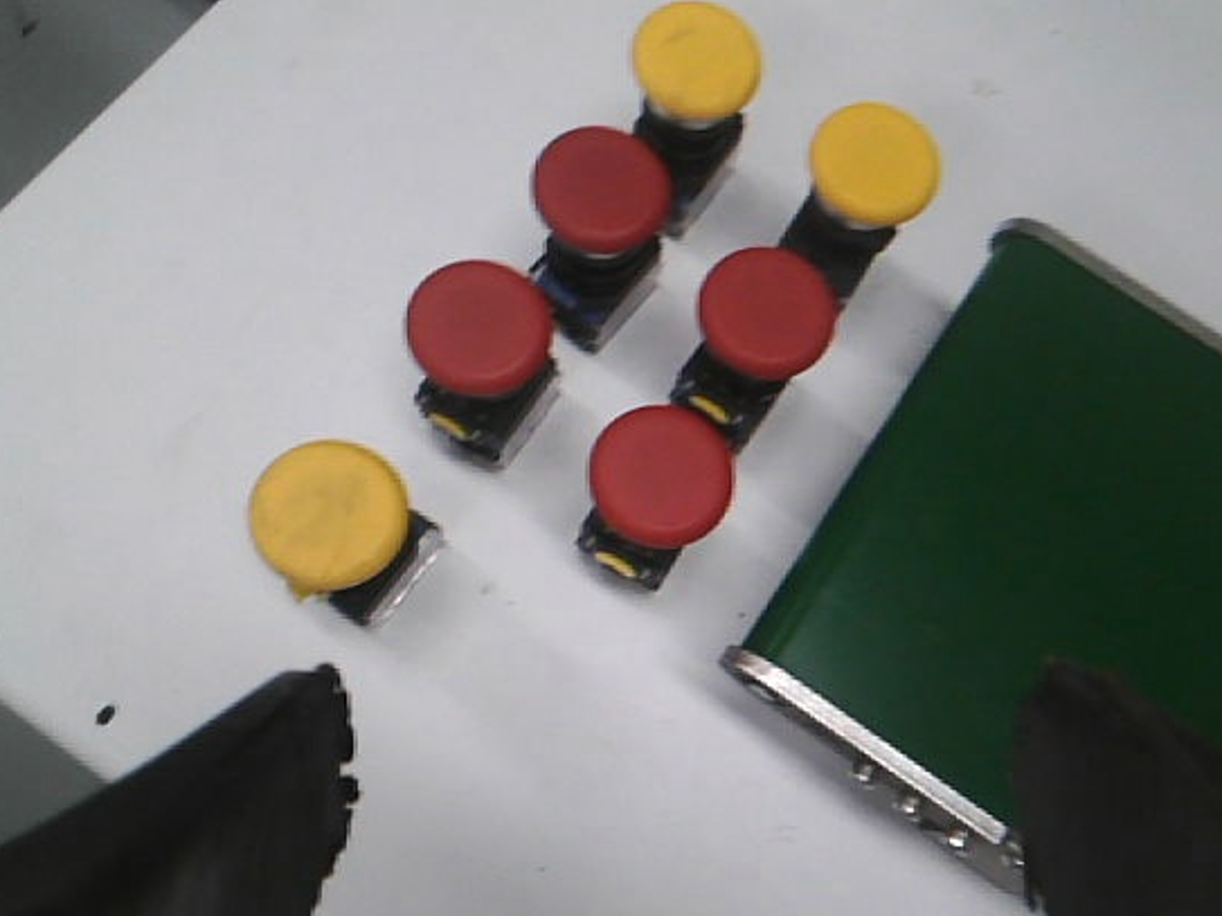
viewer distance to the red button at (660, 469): 11 in.
